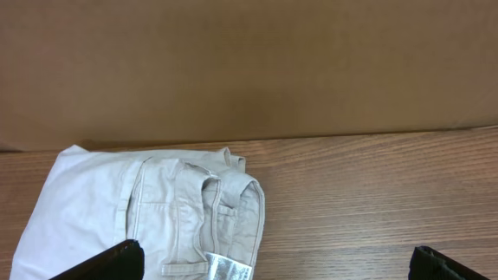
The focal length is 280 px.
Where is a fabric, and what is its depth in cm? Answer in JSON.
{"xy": [176, 199], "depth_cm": 33.0}
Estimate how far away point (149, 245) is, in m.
0.32
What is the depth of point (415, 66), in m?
0.31
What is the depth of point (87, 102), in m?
0.33
